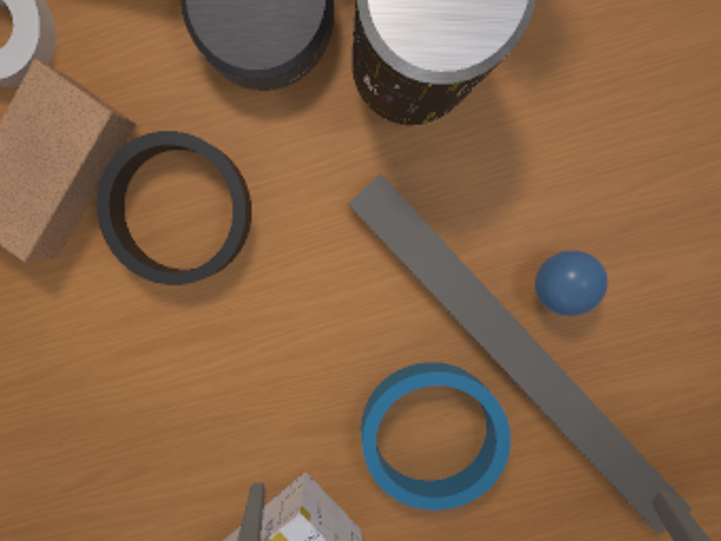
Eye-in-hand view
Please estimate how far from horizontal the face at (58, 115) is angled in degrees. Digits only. 0
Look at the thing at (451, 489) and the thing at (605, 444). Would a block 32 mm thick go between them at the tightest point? No
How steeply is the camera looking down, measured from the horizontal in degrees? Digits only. 85
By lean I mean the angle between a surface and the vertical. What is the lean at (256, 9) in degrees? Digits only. 90
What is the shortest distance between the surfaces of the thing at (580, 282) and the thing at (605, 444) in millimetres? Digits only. 18
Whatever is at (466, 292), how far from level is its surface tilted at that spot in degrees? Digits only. 0
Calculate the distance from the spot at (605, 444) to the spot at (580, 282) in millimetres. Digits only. 116
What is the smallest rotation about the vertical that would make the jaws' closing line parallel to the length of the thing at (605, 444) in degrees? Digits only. 45
